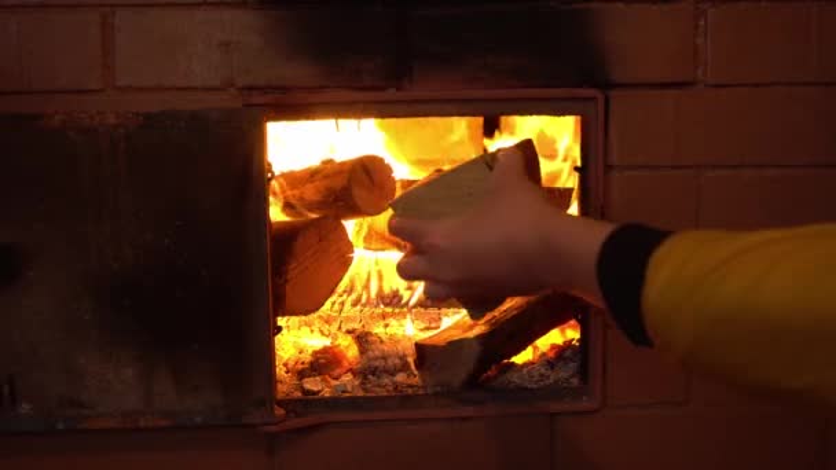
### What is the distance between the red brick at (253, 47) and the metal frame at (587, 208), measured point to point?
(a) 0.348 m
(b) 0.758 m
a

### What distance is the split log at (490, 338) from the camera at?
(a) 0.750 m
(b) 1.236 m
b

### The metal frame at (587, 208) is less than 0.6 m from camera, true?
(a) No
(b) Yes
a

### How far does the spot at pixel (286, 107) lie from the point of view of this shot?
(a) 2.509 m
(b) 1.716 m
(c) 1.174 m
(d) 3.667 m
c

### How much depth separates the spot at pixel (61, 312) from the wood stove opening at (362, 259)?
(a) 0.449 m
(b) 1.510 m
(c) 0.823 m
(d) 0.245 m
d

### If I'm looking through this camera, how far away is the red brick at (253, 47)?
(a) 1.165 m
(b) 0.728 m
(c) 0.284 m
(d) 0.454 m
a

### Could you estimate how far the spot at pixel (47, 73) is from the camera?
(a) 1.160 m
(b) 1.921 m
a

